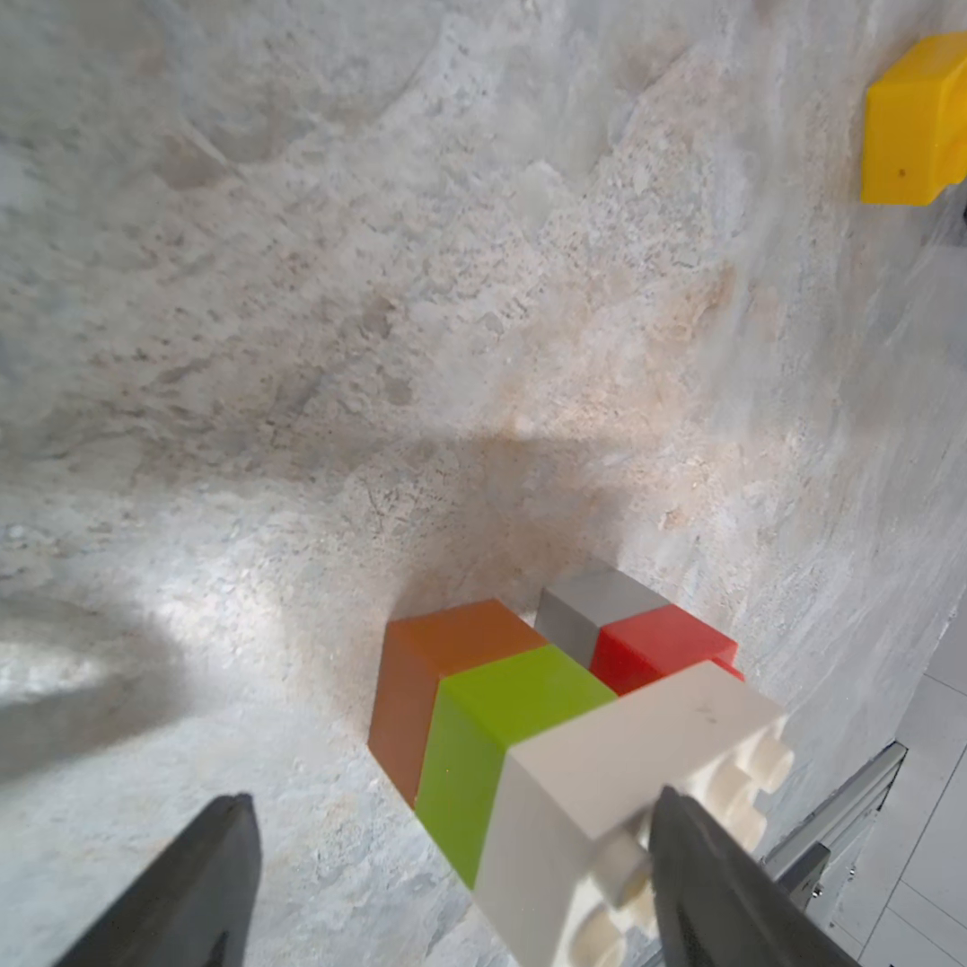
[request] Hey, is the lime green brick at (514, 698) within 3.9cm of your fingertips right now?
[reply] Yes
